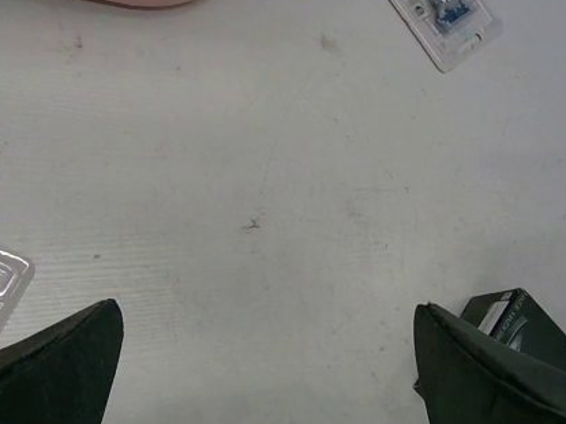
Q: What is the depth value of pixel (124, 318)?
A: approximately 13.1 inches
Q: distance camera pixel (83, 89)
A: approximately 14.3 inches
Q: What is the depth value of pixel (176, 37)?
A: approximately 15.7 inches
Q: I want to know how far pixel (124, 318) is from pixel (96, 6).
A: approximately 8.6 inches
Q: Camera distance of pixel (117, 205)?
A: approximately 13.8 inches
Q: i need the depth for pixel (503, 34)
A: approximately 21.0 inches
